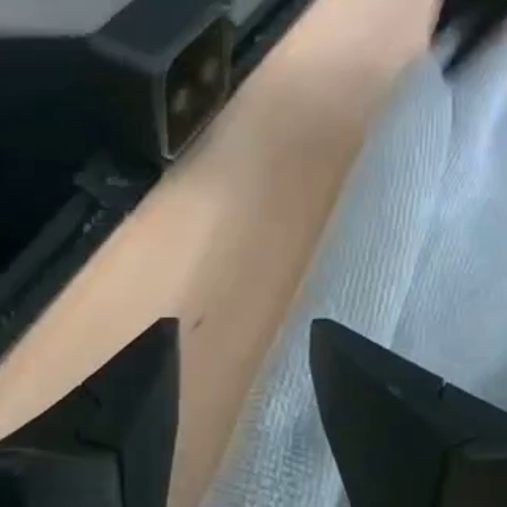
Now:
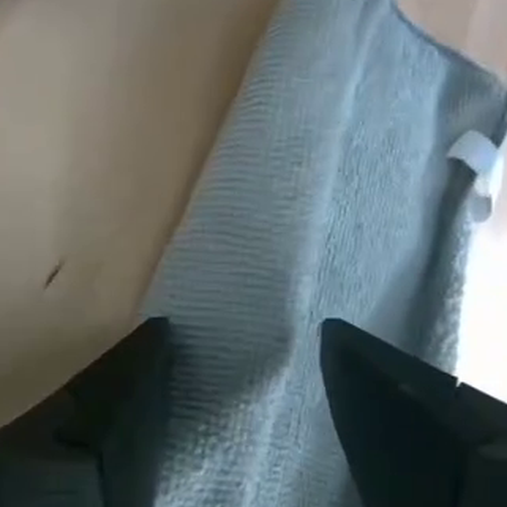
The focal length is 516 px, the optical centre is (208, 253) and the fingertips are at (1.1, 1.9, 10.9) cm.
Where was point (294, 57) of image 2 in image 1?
[368, 177]
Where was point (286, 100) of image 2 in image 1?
[361, 208]
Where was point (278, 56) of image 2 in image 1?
[358, 177]
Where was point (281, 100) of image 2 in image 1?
[358, 208]
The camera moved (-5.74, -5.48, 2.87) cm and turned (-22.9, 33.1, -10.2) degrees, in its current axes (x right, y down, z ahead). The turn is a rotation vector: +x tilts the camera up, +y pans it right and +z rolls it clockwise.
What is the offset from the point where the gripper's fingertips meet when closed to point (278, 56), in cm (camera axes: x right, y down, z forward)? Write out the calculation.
Same point in image 1: (358, 177)
Lens distortion: small
With the camera's turn undone = (358, 177) rotated by (22.9, -33.1, 10.2) degrees = (82, -59)
Shift in x = 82 - 278 = -196 px
Pixels from centre = 82 - 208 = -126 px
Depth = (focal length * move right - pixels from centre * move ahead) / shift = (516 * (-5.74) - (-126) * 2.87) / (-196) = (-2961.84 - (-361.62)) / (-196) = -2600.22 / (-196) = 13.3 cm
Right of the camera = (x - centre x) * depth / focal length = (278 - 208) * 13.3 / 516 = 1.8 cm
Down from the camera = (y - centre y) * depth / focal length = (56 - 253) * 13.3 / 516 = -5.1 cm
Offset = (right, down, depth) - fingertips = (1.8, -5.1, 13.3) - (1.1, 1.9, 10.9) = (0.7, -7.0, 2.4) cm
Would the fingertips close on that exact spot? no
